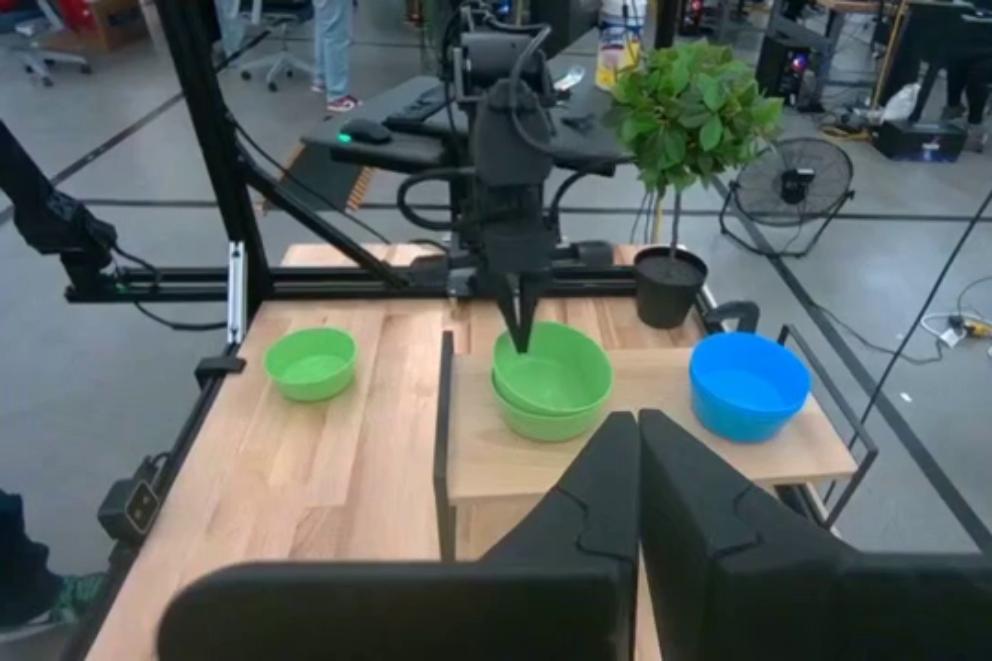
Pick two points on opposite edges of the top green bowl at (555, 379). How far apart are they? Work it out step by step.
True size ≈ 11.7 cm
Edge pixels: (493, 369), (610, 369)
Apparent size = 610 - 493 = 117 px
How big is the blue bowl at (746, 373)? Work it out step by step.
True size ≈ 11.5 cm
Edge pixels: (691, 387), (811, 387)
Apparent size = 811 - 691 = 120 px
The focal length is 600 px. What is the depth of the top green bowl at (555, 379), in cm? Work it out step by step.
Distance = focal length × true size / apparent size = 600 × 11.7 / 117 = 60.0 cm
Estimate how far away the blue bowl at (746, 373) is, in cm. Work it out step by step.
Distance = focal length × true size / apparent size = 600 × 11.5 / 120 = 57.5 cm
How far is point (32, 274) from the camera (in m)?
2.300
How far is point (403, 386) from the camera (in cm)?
82.1
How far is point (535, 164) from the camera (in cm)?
45.2
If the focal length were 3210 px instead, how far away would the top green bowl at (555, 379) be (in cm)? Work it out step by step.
Distance = focal length × true size / apparent size = 3210 × 11.7 / 117 = 321.0 cm
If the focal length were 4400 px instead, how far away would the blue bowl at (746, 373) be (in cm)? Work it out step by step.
Distance = focal length × true size / apparent size = 4400 × 11.5 / 120 = 421.7 cm
